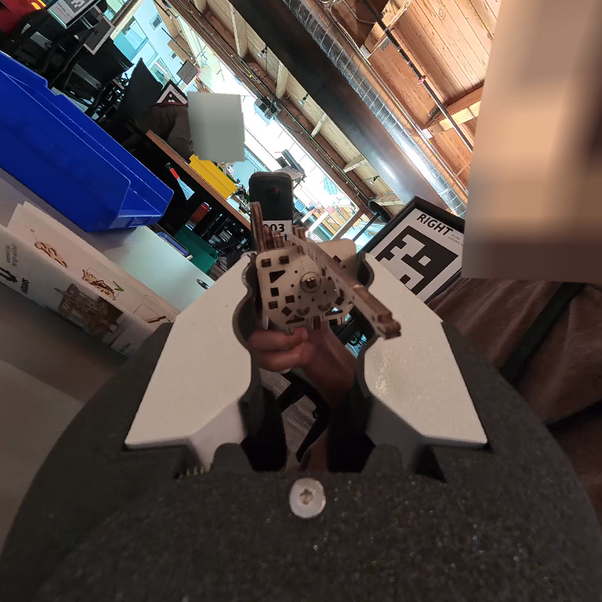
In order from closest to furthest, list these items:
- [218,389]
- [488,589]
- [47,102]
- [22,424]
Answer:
[488,589] → [218,389] → [22,424] → [47,102]

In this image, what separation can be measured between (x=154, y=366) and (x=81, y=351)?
246 mm

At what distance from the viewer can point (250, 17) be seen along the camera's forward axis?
3.57m

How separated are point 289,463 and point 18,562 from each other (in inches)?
15.38

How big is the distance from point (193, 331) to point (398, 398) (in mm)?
60

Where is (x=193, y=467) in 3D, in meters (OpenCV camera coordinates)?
(-0.022, 0.035, 0.065)

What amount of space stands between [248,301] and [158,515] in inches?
2.53

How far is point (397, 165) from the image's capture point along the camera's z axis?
4148mm

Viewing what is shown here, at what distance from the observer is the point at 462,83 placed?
324.0 centimetres

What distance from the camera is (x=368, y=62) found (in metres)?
3.34

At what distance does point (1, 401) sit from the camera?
0.20 metres

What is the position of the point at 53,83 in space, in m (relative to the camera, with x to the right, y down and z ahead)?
(-2.153, -1.905, 2.640)

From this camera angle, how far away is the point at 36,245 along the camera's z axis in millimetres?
239

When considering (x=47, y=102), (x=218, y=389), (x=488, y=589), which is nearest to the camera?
(x=488, y=589)

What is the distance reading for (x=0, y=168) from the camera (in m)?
0.41

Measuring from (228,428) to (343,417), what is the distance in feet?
0.94

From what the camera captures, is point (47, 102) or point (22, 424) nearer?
point (22, 424)

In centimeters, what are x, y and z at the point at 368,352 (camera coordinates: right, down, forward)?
(1.9, 1.4, 8.2)

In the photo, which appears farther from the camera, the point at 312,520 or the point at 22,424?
the point at 22,424

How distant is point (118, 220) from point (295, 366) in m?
0.36

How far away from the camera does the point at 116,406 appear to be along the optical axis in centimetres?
7.1

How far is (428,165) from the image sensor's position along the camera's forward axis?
3666mm

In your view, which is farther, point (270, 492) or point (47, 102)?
point (47, 102)
